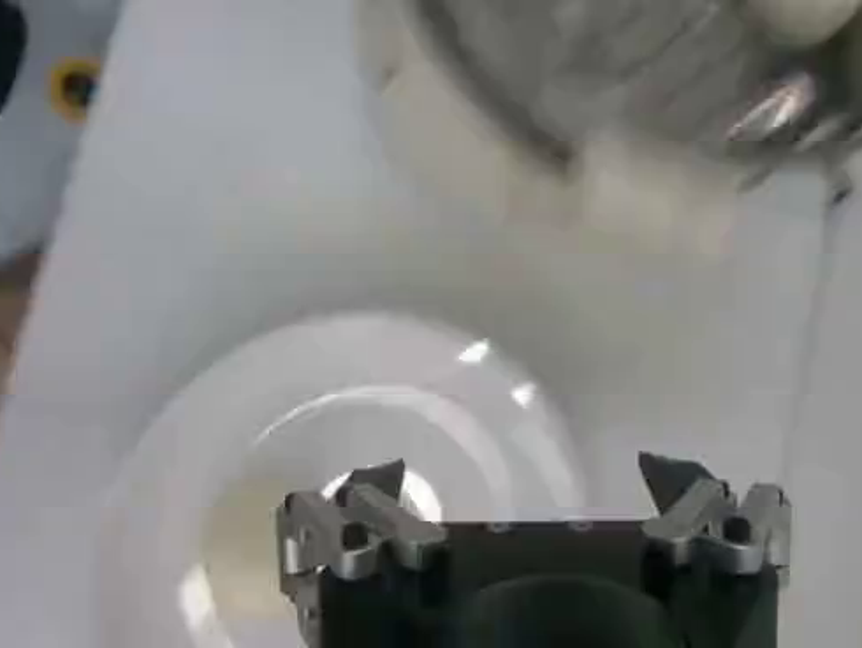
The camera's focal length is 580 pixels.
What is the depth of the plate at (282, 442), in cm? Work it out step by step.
Physical size ~ 27.8 cm
Opposite edges: (110, 573), (522, 372)
Size in the image = sqrt((522 - 110)**2 + (573 - 372)**2) = 458 px
Distance from the camera = focal length * physical size / size in the image = 580 * 27.8 / 458 = 35.2 cm
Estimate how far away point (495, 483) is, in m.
0.414
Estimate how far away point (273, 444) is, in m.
0.366
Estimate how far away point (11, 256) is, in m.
0.773
